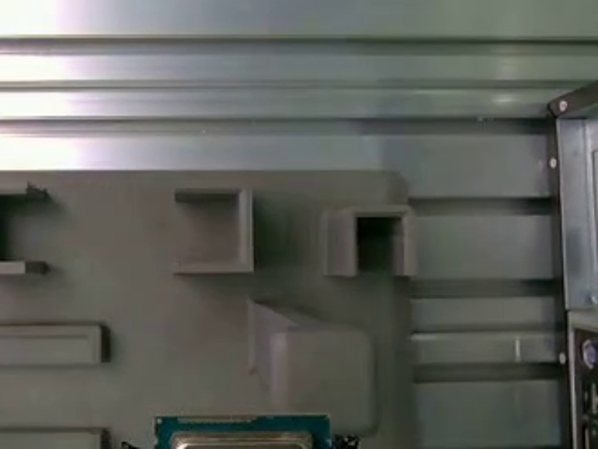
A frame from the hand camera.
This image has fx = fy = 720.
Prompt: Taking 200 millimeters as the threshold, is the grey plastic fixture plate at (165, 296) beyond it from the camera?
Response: Yep

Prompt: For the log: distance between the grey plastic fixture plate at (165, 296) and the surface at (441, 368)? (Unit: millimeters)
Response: Approx. 137 millimeters

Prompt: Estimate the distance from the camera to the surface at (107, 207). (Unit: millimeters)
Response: Approx. 327 millimeters

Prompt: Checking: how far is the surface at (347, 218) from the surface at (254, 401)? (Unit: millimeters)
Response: Approx. 98 millimeters

